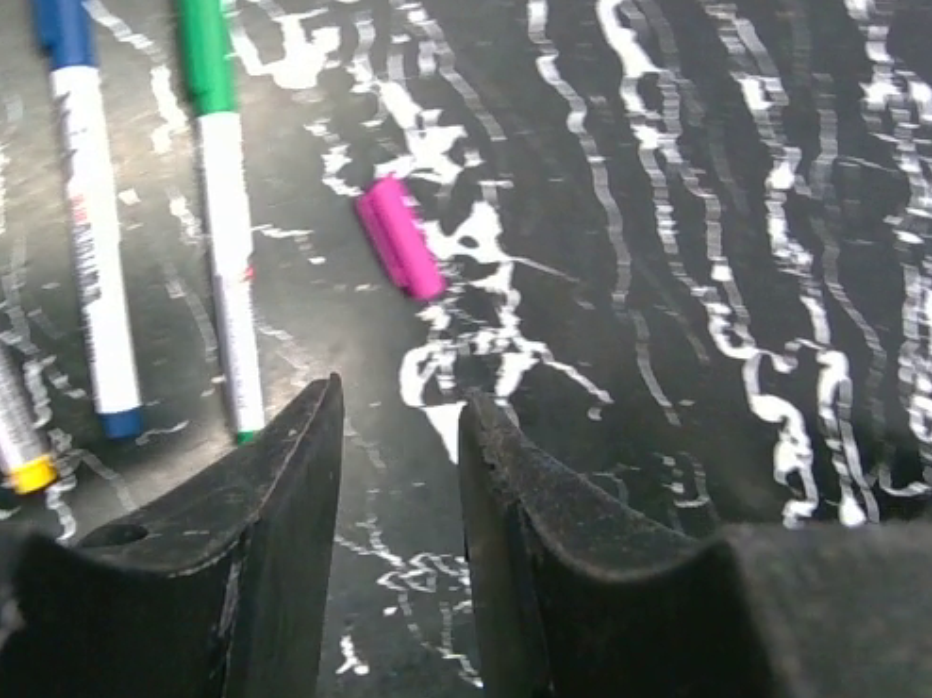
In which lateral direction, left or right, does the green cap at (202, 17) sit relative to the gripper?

left

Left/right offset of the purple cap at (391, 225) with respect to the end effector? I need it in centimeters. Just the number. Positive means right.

-0.3

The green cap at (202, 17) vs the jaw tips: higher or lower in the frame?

higher

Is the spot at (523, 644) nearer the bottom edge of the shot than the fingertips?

yes

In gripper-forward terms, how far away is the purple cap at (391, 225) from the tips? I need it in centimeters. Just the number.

9.0

